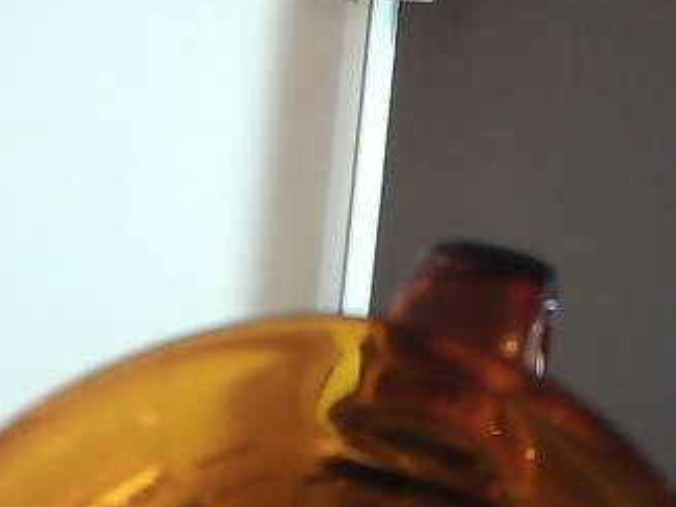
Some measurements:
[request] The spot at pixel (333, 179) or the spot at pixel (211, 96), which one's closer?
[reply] The spot at pixel (211, 96).
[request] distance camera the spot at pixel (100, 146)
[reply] Approximately 34.9 cm.
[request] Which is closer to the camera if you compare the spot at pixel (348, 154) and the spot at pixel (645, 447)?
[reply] The spot at pixel (645, 447).
